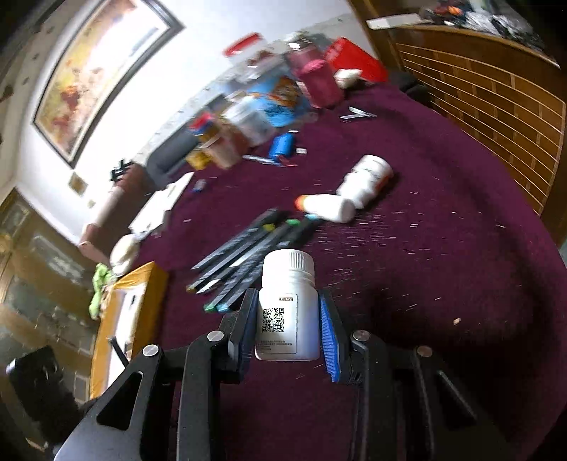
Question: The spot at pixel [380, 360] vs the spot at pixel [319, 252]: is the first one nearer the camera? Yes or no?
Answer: yes

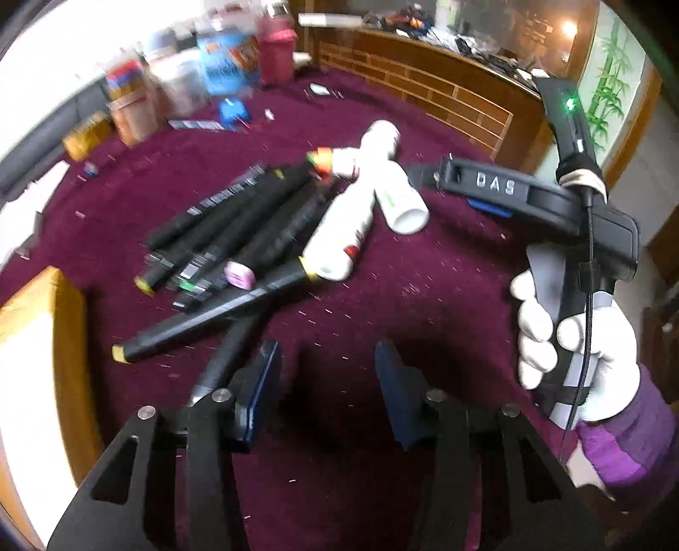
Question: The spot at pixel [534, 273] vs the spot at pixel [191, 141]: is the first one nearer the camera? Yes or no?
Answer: yes

